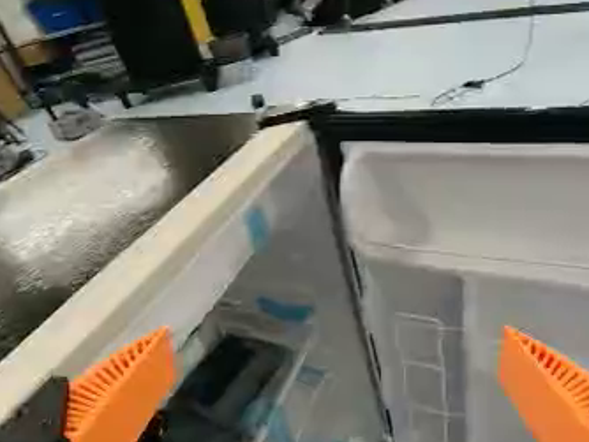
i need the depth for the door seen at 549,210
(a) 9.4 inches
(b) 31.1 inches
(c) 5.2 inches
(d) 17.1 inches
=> d
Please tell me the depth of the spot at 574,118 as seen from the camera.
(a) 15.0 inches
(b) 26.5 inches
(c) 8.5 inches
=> a
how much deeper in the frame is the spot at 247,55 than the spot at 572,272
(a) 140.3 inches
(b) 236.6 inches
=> a
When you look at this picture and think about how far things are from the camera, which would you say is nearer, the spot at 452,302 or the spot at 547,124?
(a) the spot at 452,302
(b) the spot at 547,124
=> b
